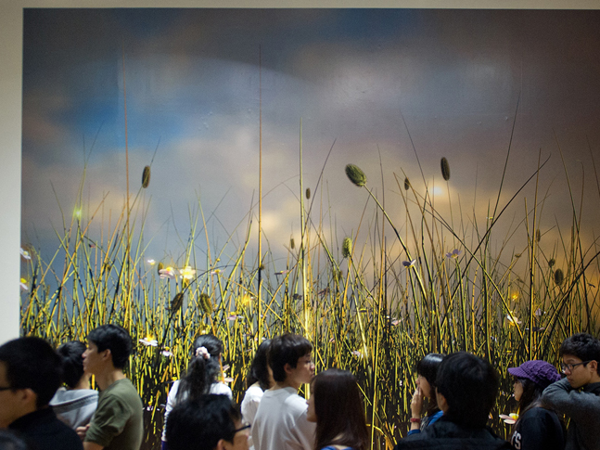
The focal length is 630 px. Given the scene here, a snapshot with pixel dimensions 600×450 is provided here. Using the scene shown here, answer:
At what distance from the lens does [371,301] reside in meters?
4.48

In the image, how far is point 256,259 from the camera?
4503 millimetres

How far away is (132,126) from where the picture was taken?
460 cm

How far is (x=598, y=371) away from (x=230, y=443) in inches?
73.9

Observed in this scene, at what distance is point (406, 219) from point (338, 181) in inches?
22.3

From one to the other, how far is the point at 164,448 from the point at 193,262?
68.2 inches

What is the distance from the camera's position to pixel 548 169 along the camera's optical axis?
15.0ft

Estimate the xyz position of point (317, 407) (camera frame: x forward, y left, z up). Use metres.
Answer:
(2.08, -0.06, -0.60)

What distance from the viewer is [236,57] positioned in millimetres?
4601

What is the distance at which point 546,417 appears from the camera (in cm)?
242

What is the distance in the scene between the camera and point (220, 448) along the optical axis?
160 centimetres

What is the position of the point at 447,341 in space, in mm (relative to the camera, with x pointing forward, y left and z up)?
(4430, -1041, -826)

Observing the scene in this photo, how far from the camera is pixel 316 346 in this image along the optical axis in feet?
14.4

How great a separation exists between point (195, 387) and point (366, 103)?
7.84 ft

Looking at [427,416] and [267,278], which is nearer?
[427,416]

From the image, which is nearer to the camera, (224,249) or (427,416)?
(427,416)

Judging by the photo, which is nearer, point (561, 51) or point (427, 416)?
point (427, 416)

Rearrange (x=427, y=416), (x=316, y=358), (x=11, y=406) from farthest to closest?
1. (x=316, y=358)
2. (x=427, y=416)
3. (x=11, y=406)

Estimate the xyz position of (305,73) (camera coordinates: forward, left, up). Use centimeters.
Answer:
(459, -4, 110)

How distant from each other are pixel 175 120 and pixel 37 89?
3.39 ft

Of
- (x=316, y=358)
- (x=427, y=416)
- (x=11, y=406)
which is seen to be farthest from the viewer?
(x=316, y=358)

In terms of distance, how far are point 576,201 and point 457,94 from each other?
45.8 inches

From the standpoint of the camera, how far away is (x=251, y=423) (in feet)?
9.00
